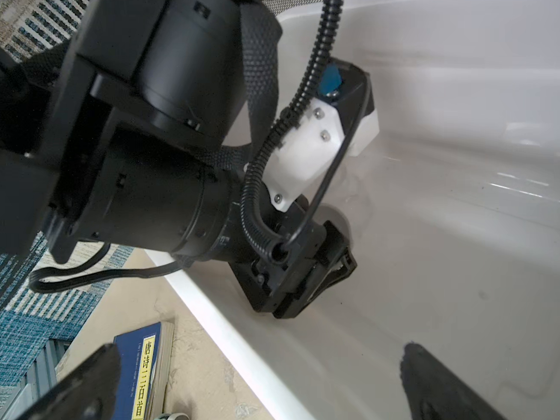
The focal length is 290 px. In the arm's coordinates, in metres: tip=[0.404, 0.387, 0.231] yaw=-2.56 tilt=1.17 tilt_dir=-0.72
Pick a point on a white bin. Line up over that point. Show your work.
White bin: pixel (507, 198)
Going straight down, the gripper lands at: (395, 398)
Offset right in the picture ≈ 0.131 m
Offset up in the picture ≈ 0.132 m
Picture right, in the arm's axes = (cos(yaw), sin(yaw)) = (cos(-2.56), sin(-2.56)) = (-0.836, -0.549)
Picture up, in the arm's axes = (-sin(yaw), cos(yaw)) = (0.549, -0.836)
Move = offset right × picture right + offset up × picture up = 0.131 × (-0.836, -0.549) + 0.132 × (0.549, -0.836) = (-0.037, -0.182) m
Goal = tip + move = (0.404, 0.387) + (-0.037, -0.182) = (0.367, 0.205) m
Distance to move = √((-0.037)² + (-0.182)²) = 0.186 m
Lined up before the move (within 0.02 m)? 0.186 ≥ 0.02, so no
